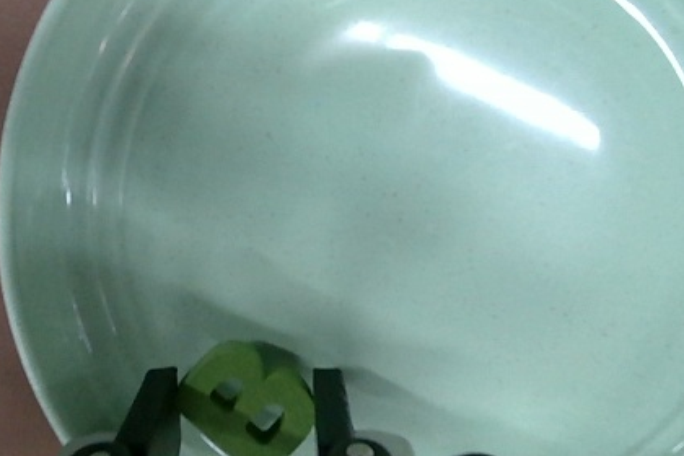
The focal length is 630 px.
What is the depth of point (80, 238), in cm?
15.2
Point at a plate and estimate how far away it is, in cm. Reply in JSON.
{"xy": [445, 189], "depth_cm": 15.0}
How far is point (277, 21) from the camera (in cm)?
14.6
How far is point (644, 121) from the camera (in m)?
0.143
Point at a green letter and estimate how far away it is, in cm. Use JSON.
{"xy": [246, 403], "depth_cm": 14.8}
